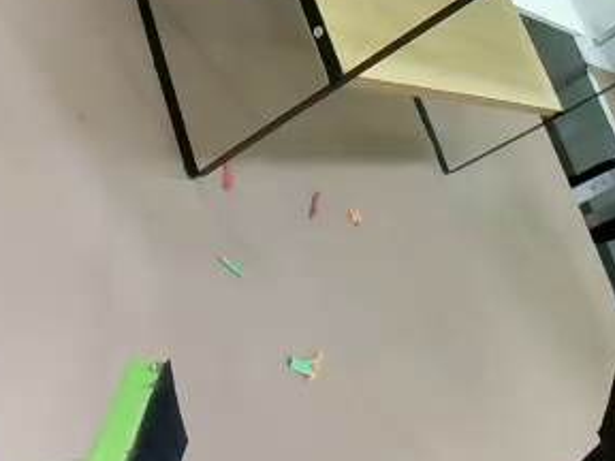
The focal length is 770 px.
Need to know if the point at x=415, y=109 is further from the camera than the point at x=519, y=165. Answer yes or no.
No

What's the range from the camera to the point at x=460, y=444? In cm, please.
70.8 cm

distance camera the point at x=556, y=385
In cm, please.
90.0 cm

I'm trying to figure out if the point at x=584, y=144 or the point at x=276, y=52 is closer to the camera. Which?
The point at x=276, y=52

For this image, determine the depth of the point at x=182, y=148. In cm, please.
59.1 cm

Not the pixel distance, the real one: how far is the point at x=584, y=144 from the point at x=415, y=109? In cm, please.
142.0 cm

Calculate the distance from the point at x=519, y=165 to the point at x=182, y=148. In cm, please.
61.7 cm

